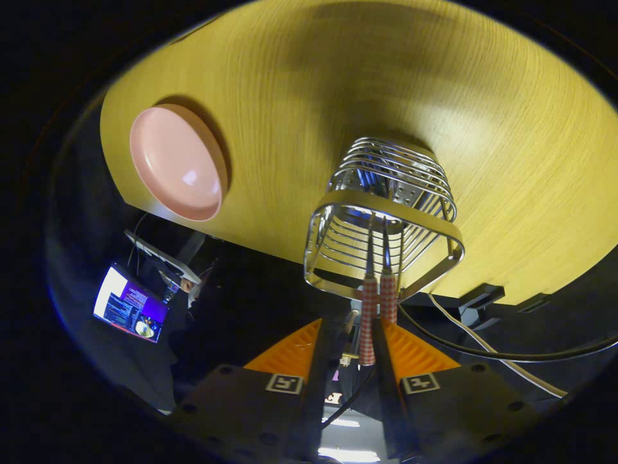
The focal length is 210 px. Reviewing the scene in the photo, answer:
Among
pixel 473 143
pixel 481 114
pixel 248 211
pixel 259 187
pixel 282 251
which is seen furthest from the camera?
pixel 282 251

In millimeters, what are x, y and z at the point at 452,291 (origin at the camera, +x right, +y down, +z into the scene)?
(234, 115, 278)

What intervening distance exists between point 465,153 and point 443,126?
0.101 feet

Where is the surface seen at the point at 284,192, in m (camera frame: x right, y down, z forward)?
(-0.028, -0.051, 0.234)

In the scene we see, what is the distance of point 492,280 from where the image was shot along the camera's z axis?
217 millimetres

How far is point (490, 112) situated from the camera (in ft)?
0.268

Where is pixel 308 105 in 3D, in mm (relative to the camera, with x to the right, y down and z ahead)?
(-8, -117, 143)

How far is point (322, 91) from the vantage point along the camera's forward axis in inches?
5.06

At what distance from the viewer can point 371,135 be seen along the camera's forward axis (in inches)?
5.69

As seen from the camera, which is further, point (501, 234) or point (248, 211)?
point (248, 211)

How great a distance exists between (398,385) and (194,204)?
13.88 inches

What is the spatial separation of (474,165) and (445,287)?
243 mm

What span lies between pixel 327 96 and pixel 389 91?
0.046 m

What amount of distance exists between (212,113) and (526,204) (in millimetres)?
334

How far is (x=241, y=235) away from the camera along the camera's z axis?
351 millimetres

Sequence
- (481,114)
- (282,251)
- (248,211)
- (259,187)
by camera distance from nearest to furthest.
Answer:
(481,114) → (259,187) → (248,211) → (282,251)

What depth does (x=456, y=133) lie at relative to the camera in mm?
111

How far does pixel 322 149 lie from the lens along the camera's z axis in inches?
6.85

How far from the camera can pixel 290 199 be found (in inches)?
9.45

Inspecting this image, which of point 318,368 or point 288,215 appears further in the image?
point 288,215

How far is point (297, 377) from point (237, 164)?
0.233 m

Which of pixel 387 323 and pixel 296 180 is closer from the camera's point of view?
pixel 387 323

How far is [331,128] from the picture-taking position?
0.154 meters
